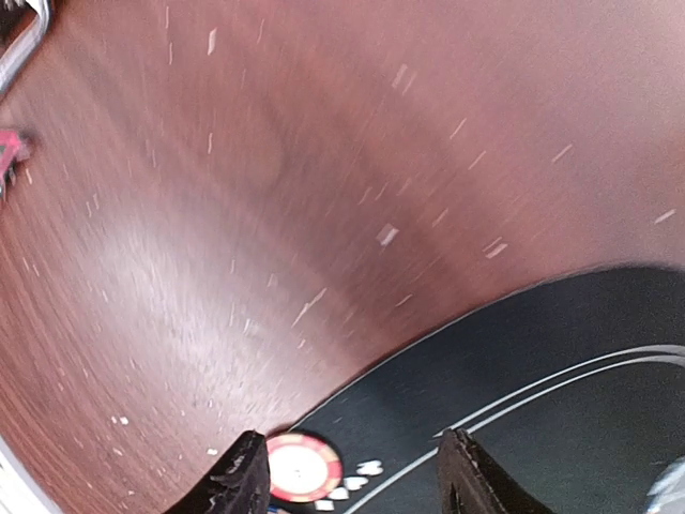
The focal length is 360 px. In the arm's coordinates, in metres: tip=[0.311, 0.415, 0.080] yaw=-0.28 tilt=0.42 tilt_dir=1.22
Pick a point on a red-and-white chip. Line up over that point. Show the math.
Red-and-white chip: at (305, 466)
Where the gripper would land: (348, 386)
Offset right in the image ~ -0.020 m
Offset up in the image ~ -0.039 m
Image right, in the arm's axes = (cos(yaw), sin(yaw)) = (cos(-0.28), sin(-0.28)) = (0.961, -0.276)
Image up, in the arm's axes = (-sin(yaw), cos(yaw)) = (0.276, 0.961)
Move = offset right * image right + offset up * image up = -0.020 * (0.961, -0.276) + (-0.039) * (0.276, 0.961) = (-0.030, -0.032) m
New position = tip + move = (0.311, 0.415) + (-0.030, -0.032) = (0.281, 0.383) m
Length of the move = sqrt((-0.030)**2 + (-0.032)**2) = 0.044 m
Lined up already (within 0.02 m)? 0.044 >= 0.02, so no
